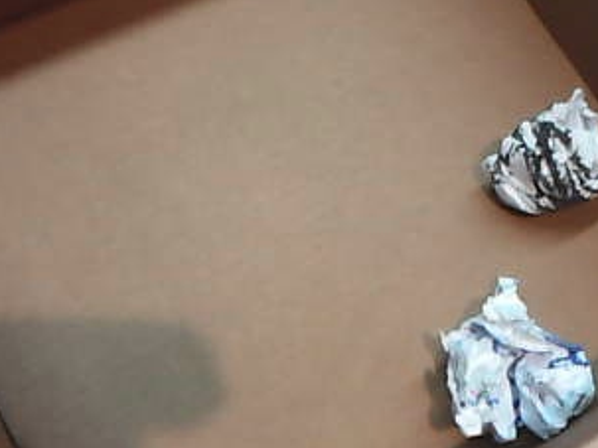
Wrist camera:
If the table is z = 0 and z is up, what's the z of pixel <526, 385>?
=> 1.6 centimetres.
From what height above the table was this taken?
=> 24.8 centimetres.
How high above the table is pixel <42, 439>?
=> 0.0 centimetres.
